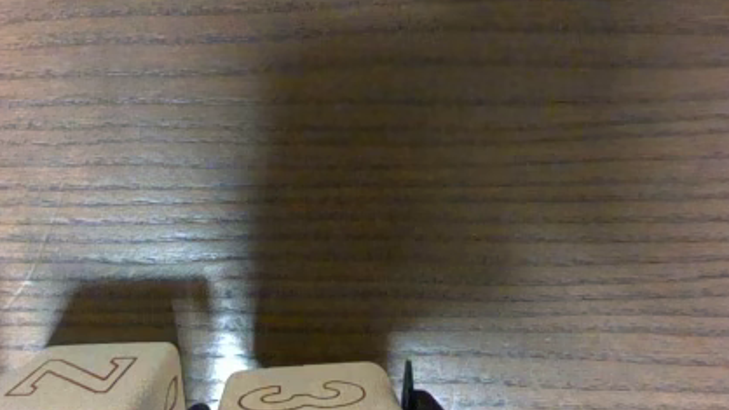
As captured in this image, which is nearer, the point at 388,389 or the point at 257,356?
the point at 388,389

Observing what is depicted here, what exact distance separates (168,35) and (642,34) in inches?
3.35

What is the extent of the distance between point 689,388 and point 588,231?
0.04 m

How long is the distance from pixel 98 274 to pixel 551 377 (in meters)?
0.09

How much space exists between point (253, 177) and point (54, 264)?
0.04m

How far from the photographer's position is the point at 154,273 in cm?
10.9

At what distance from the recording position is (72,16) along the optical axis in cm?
10.2

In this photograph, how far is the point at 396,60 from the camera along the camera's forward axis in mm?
106

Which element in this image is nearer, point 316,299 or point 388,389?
point 388,389

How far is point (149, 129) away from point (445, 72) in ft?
0.18

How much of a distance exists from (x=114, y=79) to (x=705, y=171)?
11.1cm

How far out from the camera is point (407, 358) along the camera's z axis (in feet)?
0.37

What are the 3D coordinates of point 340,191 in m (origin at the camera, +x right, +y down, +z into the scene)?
(-0.005, -0.003, 0.109)

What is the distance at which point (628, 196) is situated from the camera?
11.2cm

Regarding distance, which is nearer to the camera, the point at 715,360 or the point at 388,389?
the point at 388,389

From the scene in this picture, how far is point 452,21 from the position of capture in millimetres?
106

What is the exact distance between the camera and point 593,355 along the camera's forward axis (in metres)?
0.12

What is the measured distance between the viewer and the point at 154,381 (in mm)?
98

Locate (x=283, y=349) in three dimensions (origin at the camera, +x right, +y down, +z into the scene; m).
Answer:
(-0.017, 0.029, 0.113)

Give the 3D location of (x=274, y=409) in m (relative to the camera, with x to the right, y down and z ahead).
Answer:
(-0.014, 0.031, 0.083)

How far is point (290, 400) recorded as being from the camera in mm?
86
